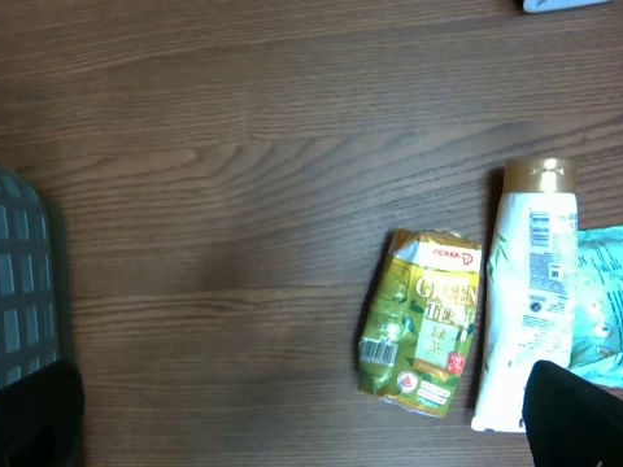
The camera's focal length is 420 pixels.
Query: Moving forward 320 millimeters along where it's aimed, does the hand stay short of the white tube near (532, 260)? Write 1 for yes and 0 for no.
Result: 0
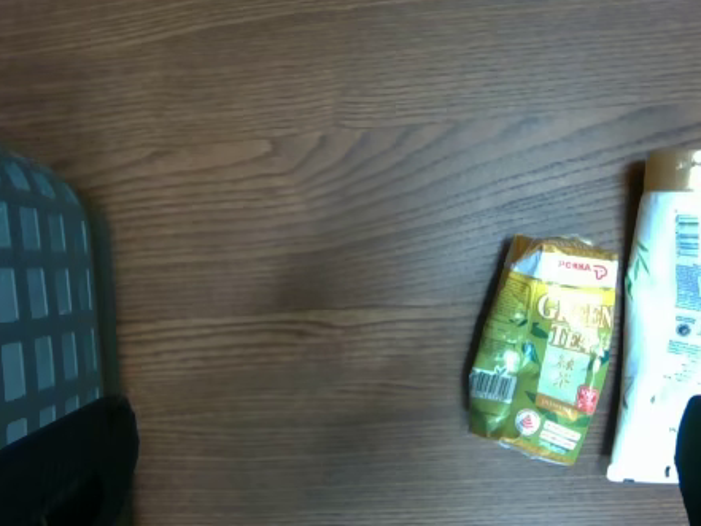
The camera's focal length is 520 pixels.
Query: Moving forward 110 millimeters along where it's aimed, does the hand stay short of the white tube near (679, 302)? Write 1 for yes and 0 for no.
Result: 1
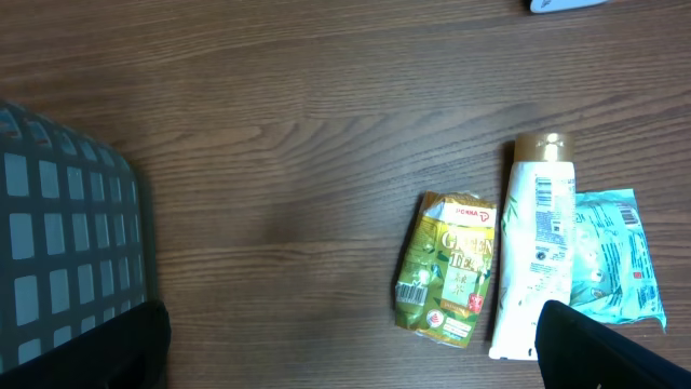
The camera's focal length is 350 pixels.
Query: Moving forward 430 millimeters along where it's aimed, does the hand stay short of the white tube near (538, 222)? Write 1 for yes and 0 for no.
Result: 0
